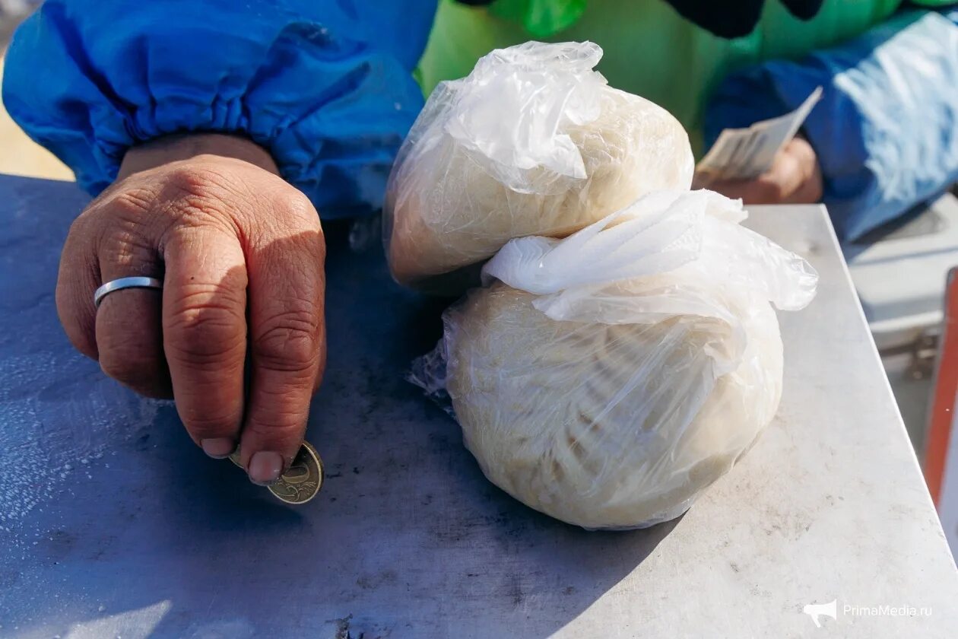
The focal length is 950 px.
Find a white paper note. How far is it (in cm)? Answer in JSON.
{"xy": [752, 146], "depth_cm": 51.2}
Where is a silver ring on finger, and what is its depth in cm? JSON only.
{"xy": [125, 284], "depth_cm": 31.8}
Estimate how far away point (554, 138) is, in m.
0.311
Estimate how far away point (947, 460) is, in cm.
50.5
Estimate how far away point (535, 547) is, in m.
0.333
